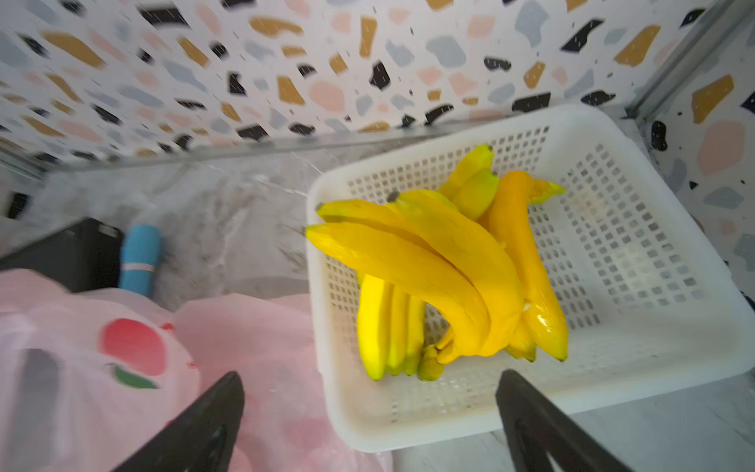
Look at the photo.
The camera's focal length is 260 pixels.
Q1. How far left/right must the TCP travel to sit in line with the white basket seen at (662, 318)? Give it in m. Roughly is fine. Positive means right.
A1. +0.26

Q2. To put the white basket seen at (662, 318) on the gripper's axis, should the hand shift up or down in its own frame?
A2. down

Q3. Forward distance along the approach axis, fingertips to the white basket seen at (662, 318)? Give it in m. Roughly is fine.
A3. 0.12

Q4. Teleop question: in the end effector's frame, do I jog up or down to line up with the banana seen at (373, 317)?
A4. down

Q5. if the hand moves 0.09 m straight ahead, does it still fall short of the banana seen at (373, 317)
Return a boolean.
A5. True

